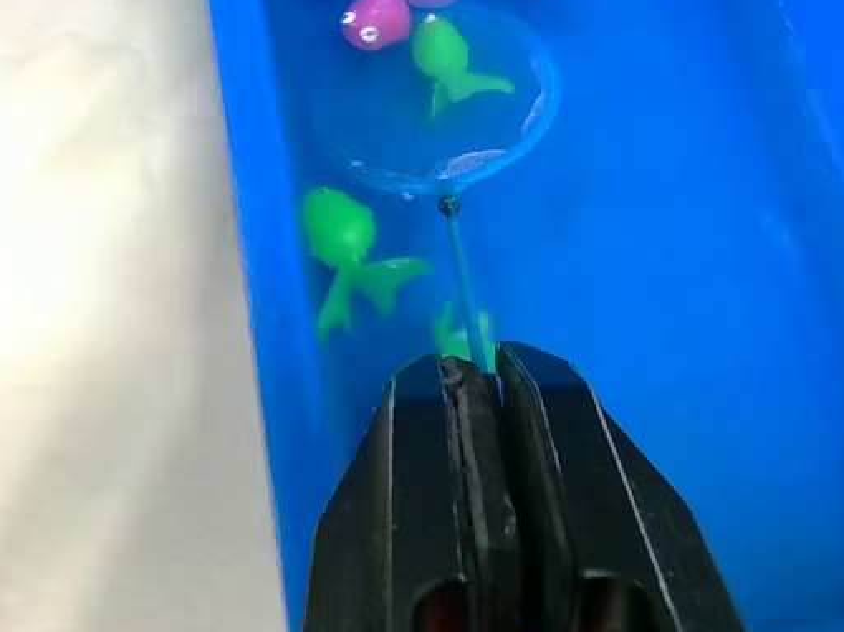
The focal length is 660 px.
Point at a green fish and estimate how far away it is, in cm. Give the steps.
Position in the image: (450, 57)
Edges: (444, 17), (470, 96)
Span in pixels = √((470 - 444)² + (96 - 17)²) = 83 px
True span ≈ 2.3 cm
Distance = focal length × true span / span in pixels = 660 × 2.3 / 83 = 18.3 cm
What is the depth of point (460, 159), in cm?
17.4
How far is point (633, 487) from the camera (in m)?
0.06
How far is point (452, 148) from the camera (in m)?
0.17
